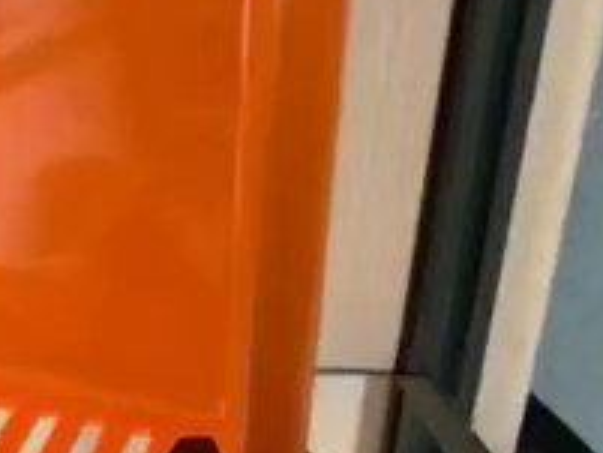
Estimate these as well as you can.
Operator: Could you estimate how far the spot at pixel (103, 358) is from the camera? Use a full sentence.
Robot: From where the picture was taken, the spot at pixel (103, 358) is about 163 millimeters away.
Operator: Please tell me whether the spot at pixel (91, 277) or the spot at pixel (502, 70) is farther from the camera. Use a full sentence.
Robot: Between the spot at pixel (91, 277) and the spot at pixel (502, 70), the one lying at greater depth is the spot at pixel (502, 70).
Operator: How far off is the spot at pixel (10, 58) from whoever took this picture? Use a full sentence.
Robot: In camera coordinates, the spot at pixel (10, 58) has a depth of 151 millimeters.
